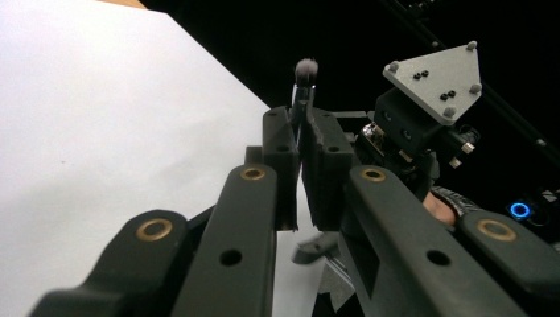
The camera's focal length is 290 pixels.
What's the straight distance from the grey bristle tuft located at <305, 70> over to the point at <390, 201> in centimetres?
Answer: 5.4
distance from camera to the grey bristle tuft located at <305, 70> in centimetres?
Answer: 9.9
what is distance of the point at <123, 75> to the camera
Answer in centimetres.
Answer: 35.1
